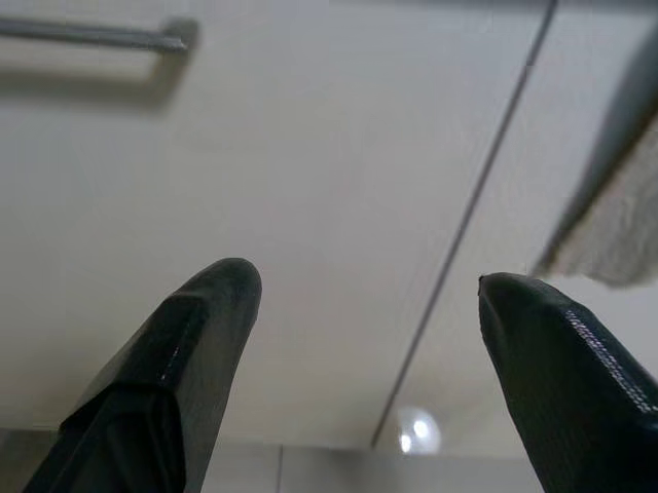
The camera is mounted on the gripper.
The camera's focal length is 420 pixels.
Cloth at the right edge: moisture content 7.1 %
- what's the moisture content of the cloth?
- 7.1 %
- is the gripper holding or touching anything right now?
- No, the jaws are open and nothing is between them.
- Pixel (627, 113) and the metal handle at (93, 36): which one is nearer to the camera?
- the metal handle at (93, 36)
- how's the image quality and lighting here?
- Dim and a bit blurry
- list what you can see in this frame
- Two dark gripper fingers, pale cabinet-like panels with a dark seam between them, a metal bar handle, a beige cloth, a small shiny whitish round thing and a strip of grey tiled floor.
